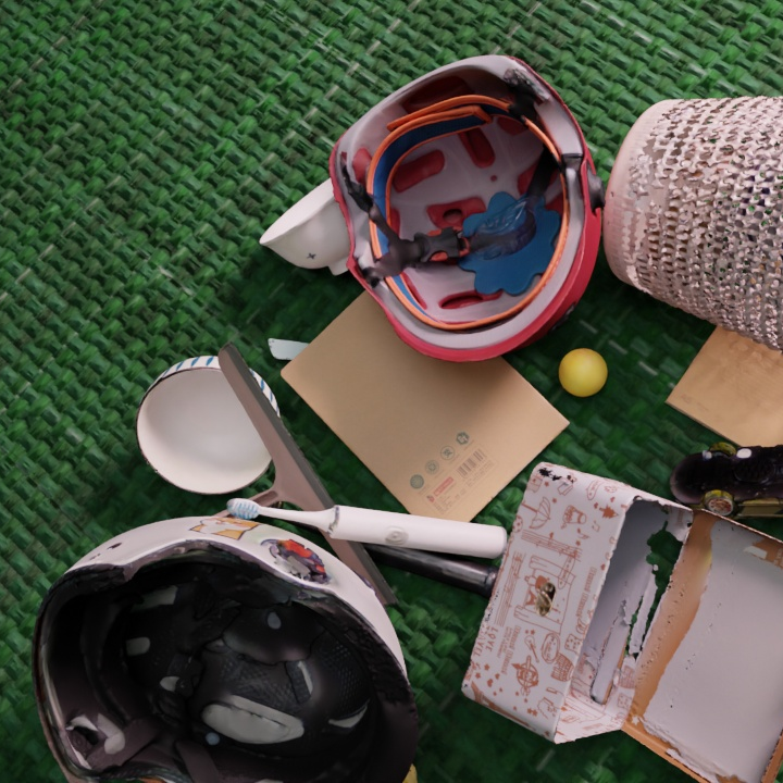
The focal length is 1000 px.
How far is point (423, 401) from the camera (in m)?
0.839
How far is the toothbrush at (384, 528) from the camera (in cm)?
77.6
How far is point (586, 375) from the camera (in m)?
0.810
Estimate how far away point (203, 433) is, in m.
0.804
